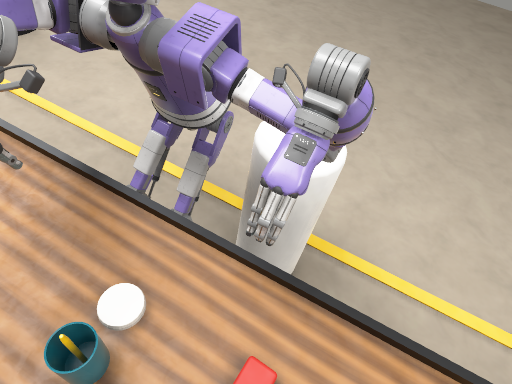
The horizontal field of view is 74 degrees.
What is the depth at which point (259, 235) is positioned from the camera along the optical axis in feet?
1.624

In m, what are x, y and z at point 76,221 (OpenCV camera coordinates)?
(-0.410, 0.067, 0.782)

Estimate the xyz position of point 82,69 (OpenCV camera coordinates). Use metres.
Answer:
(-1.292, -0.913, 2.551)

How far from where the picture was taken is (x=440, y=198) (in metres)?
2.199

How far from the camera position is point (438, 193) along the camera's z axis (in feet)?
7.302

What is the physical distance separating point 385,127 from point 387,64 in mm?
997

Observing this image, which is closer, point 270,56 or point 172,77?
point 172,77

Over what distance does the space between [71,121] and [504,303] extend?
2.688 m

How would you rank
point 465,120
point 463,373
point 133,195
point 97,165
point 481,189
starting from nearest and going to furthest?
1. point 463,373
2. point 133,195
3. point 97,165
4. point 481,189
5. point 465,120

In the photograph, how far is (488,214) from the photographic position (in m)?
2.166

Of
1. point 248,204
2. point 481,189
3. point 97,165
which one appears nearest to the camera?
point 248,204

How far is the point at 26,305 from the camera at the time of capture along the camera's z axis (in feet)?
2.143

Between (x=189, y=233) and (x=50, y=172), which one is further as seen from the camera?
(x=50, y=172)

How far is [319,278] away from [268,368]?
3.810 feet

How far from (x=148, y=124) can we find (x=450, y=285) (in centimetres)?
202.6

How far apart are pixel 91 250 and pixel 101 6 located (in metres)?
0.546

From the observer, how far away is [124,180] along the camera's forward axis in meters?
1.946

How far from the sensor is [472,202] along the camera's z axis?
221.5 cm

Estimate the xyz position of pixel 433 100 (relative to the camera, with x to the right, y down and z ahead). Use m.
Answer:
(1.527, -0.787, 2.946)

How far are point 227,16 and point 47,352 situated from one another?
690 millimetres

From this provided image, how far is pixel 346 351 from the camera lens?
2.230 ft

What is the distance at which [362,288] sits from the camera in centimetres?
171.8

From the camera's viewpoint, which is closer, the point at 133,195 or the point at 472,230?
the point at 133,195
